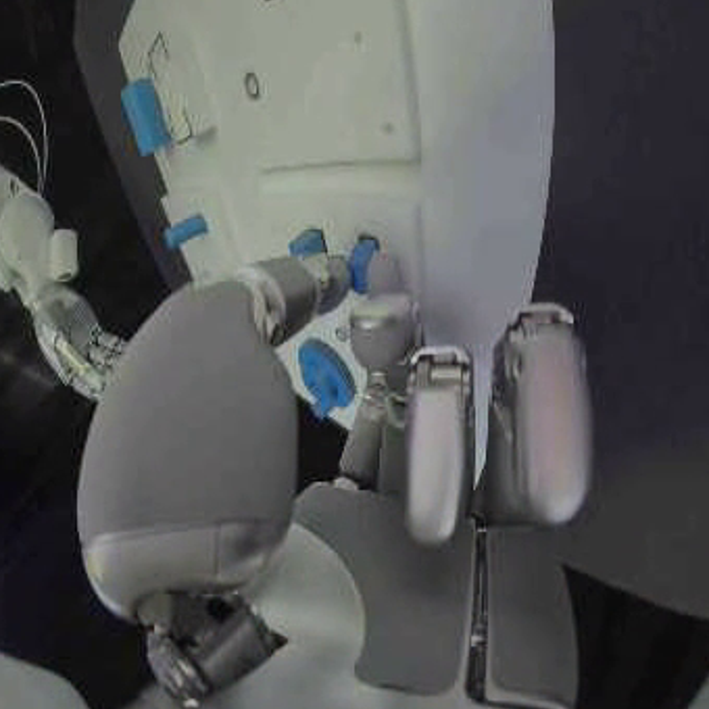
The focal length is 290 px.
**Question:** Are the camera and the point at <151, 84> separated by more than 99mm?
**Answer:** yes

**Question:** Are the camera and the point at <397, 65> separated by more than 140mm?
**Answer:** no

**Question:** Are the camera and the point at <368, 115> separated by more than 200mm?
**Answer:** no

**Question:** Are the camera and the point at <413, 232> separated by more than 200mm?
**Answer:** no

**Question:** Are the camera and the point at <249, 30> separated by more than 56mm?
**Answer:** yes

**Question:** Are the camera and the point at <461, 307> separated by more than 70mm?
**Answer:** yes

